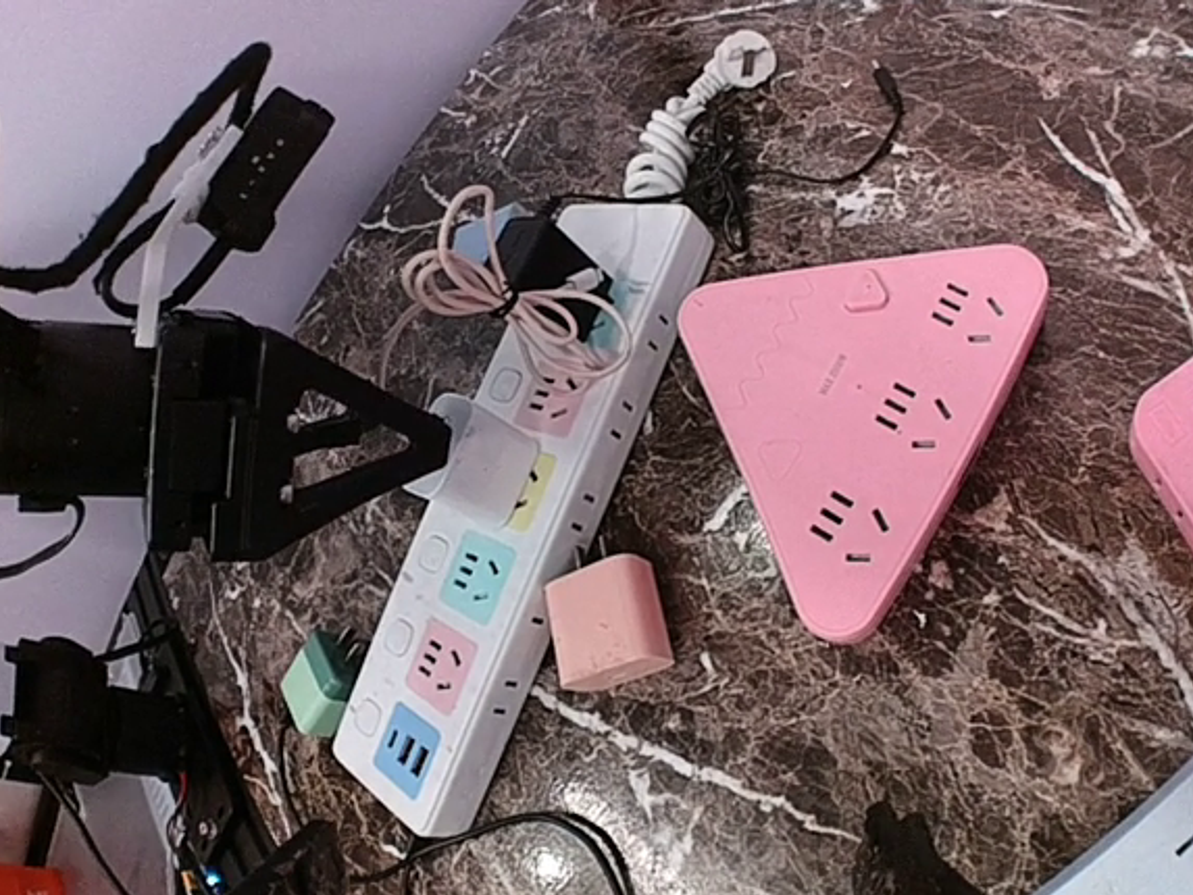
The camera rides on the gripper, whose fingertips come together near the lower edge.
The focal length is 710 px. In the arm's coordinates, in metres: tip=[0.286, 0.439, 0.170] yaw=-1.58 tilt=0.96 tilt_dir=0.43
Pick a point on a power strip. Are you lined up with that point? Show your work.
Power strip: at (461, 640)
Going straight down, the gripper lands at: (844, 802)
Gap right in the picture ≈ -0.147 m
Gap up in the picture ≈ 0.069 m
Picture right, in the arm's axes = (cos(yaw), sin(yaw)) = (cos(-1.58), sin(-1.58)) = (-0.009, -1.000)
Picture up, in the arm's axes = (-sin(yaw), cos(yaw)) = (1.000, -0.009)
Move = gap right · picture right + gap up · picture up = -0.147 · (-0.009, -1.000) + 0.069 · (1.000, -0.009) = (0.070, 0.146) m
Target = tip + move = (0.286, 0.439) + (0.070, 0.146) = (0.356, 0.585) m
Length of the move = √(0.070² + 0.146²) = 0.162 m
Lined up (within 0.02 m)? 0.162 ≥ 0.02, so no
